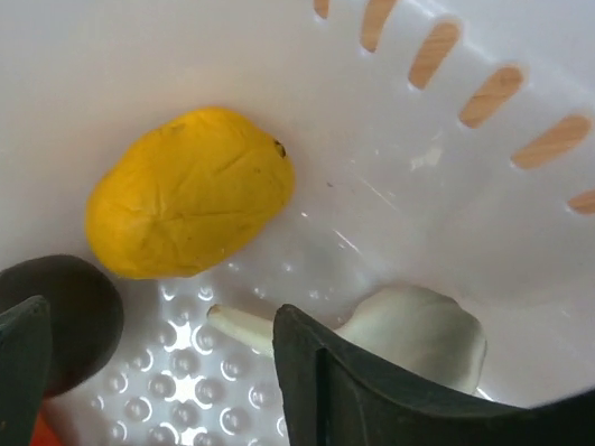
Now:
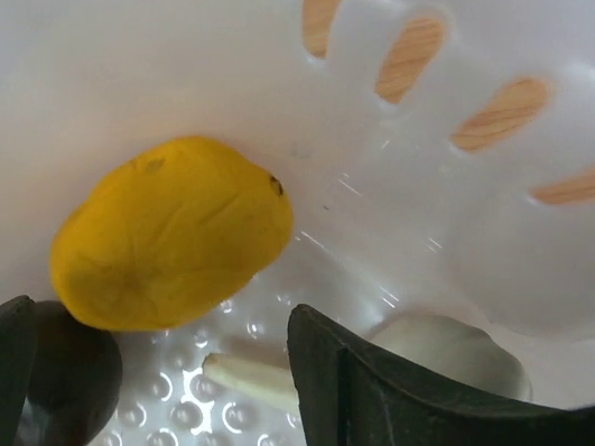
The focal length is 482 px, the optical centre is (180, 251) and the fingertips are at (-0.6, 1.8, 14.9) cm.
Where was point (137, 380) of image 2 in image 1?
[146, 327]
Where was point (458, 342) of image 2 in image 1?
[429, 305]
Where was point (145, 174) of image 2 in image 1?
[169, 136]
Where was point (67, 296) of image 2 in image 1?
[97, 245]
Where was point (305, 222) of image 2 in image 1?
[308, 196]
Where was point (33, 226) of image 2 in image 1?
[76, 171]
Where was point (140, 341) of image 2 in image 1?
[151, 290]
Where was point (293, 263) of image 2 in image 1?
[295, 235]
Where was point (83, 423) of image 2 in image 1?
[91, 358]
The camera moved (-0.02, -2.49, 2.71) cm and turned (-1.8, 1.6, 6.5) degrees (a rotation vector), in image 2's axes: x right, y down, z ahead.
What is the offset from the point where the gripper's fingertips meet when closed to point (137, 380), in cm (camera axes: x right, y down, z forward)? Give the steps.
Match in image 1: (146, 327)
Lens distortion: small
Without the rotation = (146, 327) rotated by (1.8, -1.6, -6.5) degrees = (141, 316)
Shift in y = 316 − 380 = -64 px
Pixels from centre = 316 − 251 = 65 px
Depth = (focal length × move down − pixels from centre × move ahead) ÷ shift = (482 × (-2.49) − 65 × 2.71) ÷ (-64) = (-1200.18 − 176.15) ÷ (-64) = -1376.33 ÷ (-64) = 21.5 cm
Right of the camera = (x − centre x) × depth ÷ focal length = (137 − 180) × 21.5 ÷ 482 = -1.9 cm
Down from the camera = (y − centre y) × depth ÷ focal length = (380 − 251) × 21.5 ÷ 482 = 5.8 cm
Offset = (right, down, depth) − fingertips = (-1.9, 5.8, 21.5) − (-0.6, 1.8, 14.9) = (-1.3, 4.0, 6.6) cm
Between the fingers? no
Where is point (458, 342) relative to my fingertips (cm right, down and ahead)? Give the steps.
Match in image 1: (429, 305)
Lens distortion: small
Without the rotation = (429, 305) rotated by (1.8, -1.6, -6.5) degrees = (415, 262)
Shift in y = 262 − 342 = -80 px
Pixels from centre = 262 − 251 = 11 px
Depth = (focal length × move down − pixels from centre × move ahead) ÷ shift = (482 × (-2.49) − 11 × 2.71) ÷ (-80) = (-1200.18 − 29.81) ÷ (-80) = -1229.99 ÷ (-80) = 15.4 cm
Right of the camera = (x − centre x) × depth ÷ focal length = (458 − 180) × 15.4 ÷ 482 = 8.9 cm
Down from the camera = (y − centre y) × depth ÷ focal length = (342 − 251) × 15.4 ÷ 482 = 2.9 cm
Offset = (right, down, depth) − fingertips = (8.9, 2.9, 15.4) − (-0.6, 1.8, 14.9) = (9.5, 1.1, 0.5) cm
Between the fingers? no
